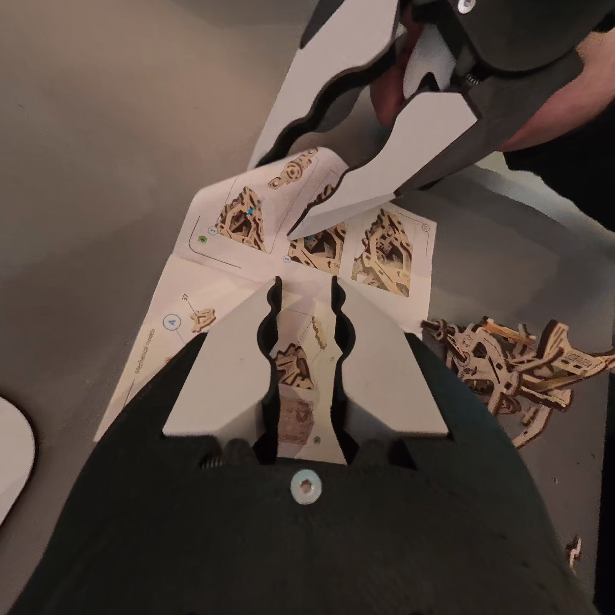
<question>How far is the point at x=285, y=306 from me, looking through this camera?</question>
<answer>15.5 centimetres.</answer>
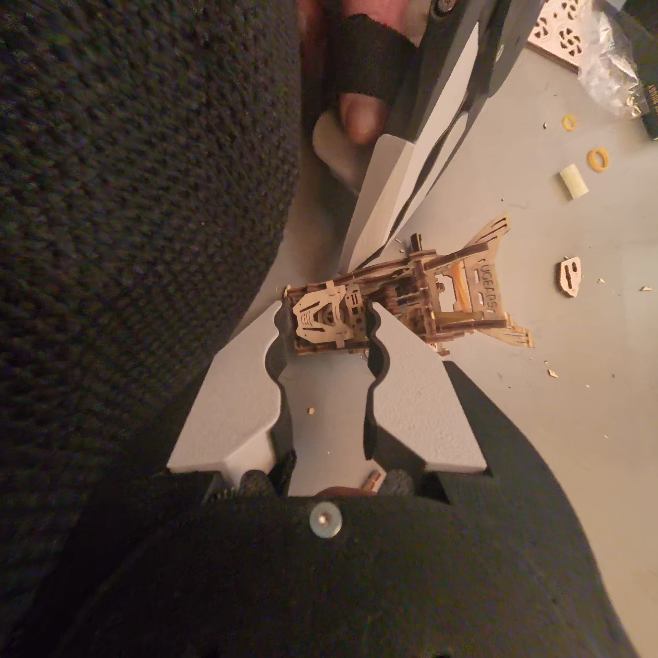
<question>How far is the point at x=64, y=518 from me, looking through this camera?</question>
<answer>5.6 centimetres.</answer>
